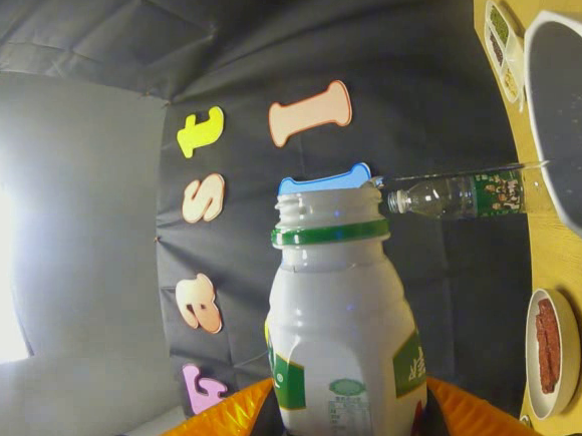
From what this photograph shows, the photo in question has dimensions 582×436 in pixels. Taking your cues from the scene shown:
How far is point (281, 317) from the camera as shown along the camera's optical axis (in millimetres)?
95

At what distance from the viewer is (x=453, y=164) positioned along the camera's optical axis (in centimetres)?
70.9

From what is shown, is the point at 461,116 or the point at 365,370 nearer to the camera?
the point at 365,370

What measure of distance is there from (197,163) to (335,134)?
59.3 centimetres

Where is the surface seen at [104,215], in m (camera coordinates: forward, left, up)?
(1.428, 0.916, 0.036)

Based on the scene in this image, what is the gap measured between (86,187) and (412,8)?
153.8 cm

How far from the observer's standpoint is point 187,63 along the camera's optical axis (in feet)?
3.878

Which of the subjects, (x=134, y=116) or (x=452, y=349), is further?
(x=134, y=116)

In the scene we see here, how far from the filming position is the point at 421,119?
765 millimetres

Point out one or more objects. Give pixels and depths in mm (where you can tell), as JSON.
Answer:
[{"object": "small white dish", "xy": [552, 352], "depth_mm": 258}, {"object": "clear plastic bottle", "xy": [461, 195]}, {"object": "white juice bottle", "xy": [345, 347], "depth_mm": 83}]

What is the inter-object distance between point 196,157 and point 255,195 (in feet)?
1.274

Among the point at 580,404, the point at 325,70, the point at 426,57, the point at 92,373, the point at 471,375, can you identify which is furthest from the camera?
the point at 92,373

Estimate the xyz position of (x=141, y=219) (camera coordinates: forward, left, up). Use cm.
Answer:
(157.8, 77.2, 1.2)

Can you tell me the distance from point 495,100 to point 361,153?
391 millimetres

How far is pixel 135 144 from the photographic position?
1.550 meters

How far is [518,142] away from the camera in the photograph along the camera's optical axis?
470mm

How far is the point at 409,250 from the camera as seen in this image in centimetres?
72.9

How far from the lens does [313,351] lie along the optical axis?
86 mm
